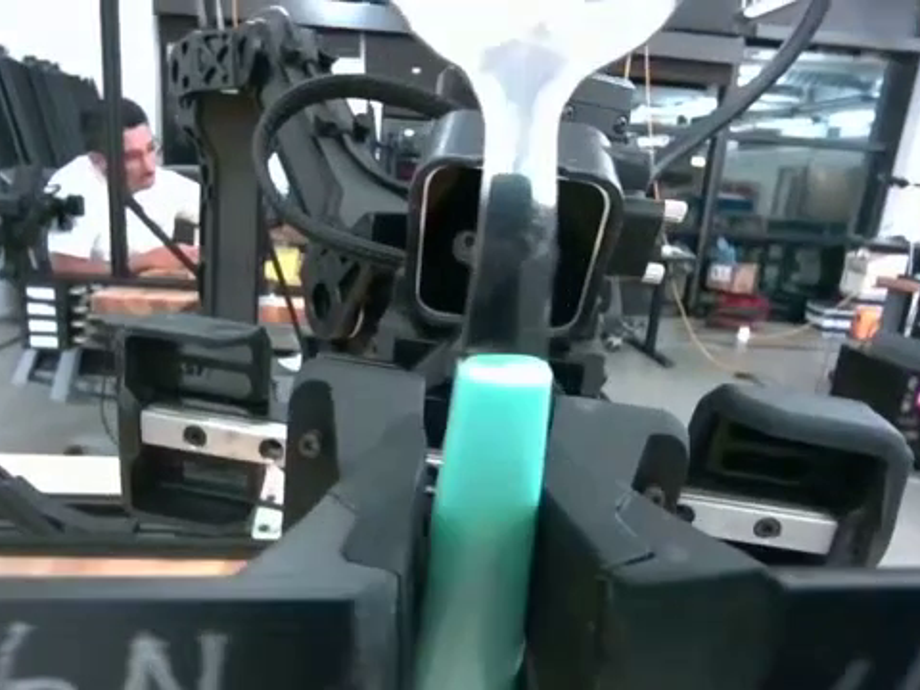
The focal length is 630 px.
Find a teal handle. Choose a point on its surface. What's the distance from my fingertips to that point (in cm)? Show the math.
Where the fingertips would meet: pixel (473, 446), depth: about 10.9 cm
Teal handle: pixel (489, 478), depth: about 7.7 cm
Forward = object depth - fingertip depth = 7.7 - 10.9 = -3.2 cm
Right of the fingertips: about -0.1 cm
Down from the fingertips: about -0.1 cm
Total distance = sqrt(forward^2 + right^2 + down^2) = sqrt((-3.2)^2 + (-0.1)^2 + (-0.1)^2) = 3.2 cm
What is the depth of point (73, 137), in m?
4.121
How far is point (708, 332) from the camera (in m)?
4.995
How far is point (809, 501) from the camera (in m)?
0.144
